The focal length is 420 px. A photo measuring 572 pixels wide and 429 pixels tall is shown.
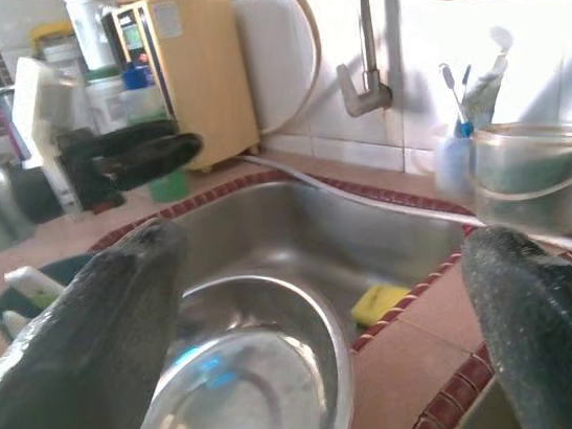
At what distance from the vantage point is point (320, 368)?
186 mm

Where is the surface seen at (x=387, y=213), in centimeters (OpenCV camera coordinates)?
(13.1, -0.1, 53.7)

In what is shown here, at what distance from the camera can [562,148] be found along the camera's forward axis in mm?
348

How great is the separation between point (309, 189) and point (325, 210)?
43 millimetres

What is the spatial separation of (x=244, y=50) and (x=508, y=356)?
2.553 feet

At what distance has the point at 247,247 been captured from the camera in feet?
2.377

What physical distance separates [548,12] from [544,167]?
16.9 centimetres

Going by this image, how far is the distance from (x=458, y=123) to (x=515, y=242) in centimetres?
40.1

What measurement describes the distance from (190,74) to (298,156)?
0.228m

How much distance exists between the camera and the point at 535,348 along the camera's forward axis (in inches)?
2.75

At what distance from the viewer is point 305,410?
0.585ft

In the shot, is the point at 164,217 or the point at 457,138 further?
the point at 164,217

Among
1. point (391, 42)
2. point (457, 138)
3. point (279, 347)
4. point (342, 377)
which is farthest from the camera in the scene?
point (391, 42)

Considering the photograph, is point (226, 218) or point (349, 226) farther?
point (226, 218)

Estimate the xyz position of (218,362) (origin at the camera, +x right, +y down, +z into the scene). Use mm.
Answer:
(-36, 78, 222)

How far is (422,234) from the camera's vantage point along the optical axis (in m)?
0.503

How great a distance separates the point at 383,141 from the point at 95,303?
598 millimetres

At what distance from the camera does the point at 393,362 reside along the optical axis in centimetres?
29.1

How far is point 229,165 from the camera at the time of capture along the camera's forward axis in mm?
773

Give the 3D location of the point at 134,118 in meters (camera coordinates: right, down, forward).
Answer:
(-0.222, -0.140, 0.618)

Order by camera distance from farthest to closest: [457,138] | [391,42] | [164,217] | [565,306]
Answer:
[164,217] > [391,42] > [457,138] > [565,306]

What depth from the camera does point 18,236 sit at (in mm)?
296

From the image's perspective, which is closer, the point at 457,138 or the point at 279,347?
the point at 279,347
